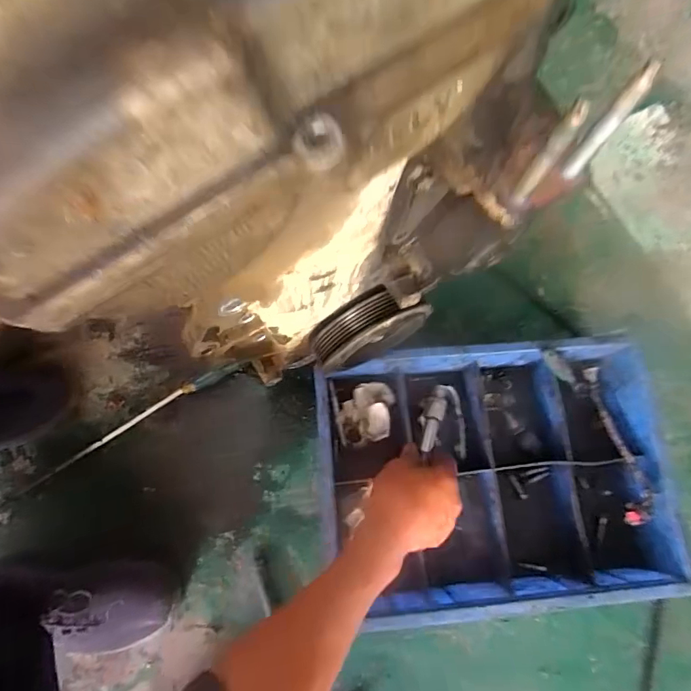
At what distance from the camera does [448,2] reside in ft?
0.45

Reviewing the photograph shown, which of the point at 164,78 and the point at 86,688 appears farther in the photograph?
the point at 86,688

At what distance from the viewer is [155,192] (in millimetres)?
136

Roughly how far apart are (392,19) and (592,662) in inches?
28.99

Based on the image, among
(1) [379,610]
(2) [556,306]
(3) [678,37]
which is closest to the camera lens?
(1) [379,610]

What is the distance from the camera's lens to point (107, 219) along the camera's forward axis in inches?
5.33

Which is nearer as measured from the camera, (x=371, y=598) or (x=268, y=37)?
(x=268, y=37)

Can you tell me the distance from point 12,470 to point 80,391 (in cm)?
13.3

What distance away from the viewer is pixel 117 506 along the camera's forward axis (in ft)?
2.07

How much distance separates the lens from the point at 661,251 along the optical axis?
0.74 m

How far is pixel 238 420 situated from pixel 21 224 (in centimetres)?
55.3

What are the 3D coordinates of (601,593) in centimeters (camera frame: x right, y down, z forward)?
(29.5, 28.6, 52.1)

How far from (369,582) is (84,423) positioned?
0.49m

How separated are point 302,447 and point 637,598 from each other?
1.426 ft

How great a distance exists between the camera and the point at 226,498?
0.64m

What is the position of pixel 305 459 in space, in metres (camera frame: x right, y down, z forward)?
(-0.055, 0.159, 0.639)

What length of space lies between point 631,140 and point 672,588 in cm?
70.8

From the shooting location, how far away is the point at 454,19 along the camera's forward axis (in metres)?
0.14

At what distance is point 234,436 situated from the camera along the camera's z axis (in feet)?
2.14

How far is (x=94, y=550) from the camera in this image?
1.999 feet

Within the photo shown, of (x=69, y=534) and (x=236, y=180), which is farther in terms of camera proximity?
(x=69, y=534)

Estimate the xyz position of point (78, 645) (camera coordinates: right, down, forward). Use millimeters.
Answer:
(-311, 351, 540)

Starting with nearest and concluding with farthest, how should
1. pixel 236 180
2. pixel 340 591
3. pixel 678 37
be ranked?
1. pixel 236 180
2. pixel 340 591
3. pixel 678 37
